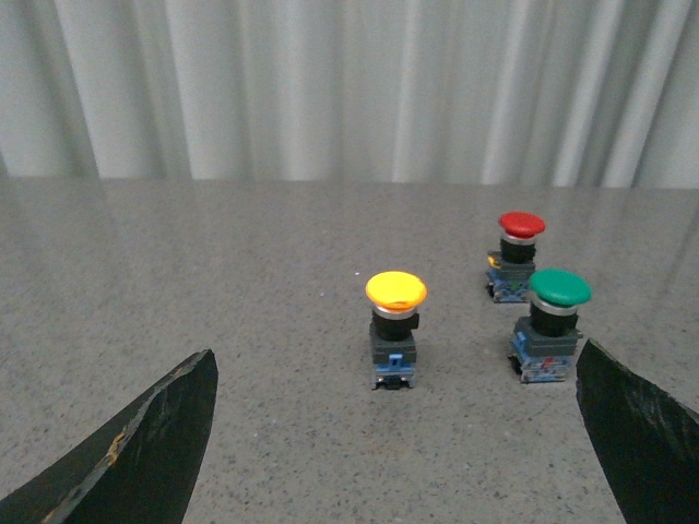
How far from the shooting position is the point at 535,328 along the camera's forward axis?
289mm

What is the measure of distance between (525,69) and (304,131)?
0.32 meters

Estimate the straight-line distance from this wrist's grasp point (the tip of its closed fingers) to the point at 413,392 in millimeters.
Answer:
206

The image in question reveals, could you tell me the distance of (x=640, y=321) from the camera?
1.209 ft

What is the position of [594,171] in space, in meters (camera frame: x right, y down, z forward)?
(0.392, -0.154, 0.690)

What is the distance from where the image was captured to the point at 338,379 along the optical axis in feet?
1.00

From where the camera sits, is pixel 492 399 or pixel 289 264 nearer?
pixel 492 399

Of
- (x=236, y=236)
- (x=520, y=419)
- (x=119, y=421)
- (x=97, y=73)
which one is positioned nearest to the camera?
(x=119, y=421)

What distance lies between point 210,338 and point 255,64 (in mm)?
438

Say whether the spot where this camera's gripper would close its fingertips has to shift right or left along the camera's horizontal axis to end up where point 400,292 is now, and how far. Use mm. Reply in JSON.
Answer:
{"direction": "right", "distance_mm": 21}

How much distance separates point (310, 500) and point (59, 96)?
702 millimetres

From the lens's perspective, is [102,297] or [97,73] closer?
[102,297]

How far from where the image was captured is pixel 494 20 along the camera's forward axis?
57.8 cm

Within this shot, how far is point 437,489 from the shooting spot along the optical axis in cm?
23.3

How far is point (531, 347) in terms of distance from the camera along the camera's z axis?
286mm

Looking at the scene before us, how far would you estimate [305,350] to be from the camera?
0.33m

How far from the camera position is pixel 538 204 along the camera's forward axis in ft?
2.01

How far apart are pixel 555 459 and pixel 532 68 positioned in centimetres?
54.1

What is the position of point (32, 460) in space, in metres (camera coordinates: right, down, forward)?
(-0.180, 0.109, 0.245)

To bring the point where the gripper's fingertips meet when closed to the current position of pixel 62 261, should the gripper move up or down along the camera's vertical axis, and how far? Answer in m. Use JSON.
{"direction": "up", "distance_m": 0.026}

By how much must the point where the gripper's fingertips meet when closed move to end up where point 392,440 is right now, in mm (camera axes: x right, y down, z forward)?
(16, 85, 158)

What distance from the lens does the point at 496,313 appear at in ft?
1.23

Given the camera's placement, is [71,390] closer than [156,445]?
No

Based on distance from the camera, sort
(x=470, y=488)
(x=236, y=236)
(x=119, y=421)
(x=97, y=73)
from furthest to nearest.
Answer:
(x=97, y=73) → (x=236, y=236) → (x=470, y=488) → (x=119, y=421)

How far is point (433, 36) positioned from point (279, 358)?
488mm

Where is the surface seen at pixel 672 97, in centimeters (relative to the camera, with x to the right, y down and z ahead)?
(46.5, -24.6, 62.2)

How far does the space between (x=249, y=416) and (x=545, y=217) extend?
0.46 meters
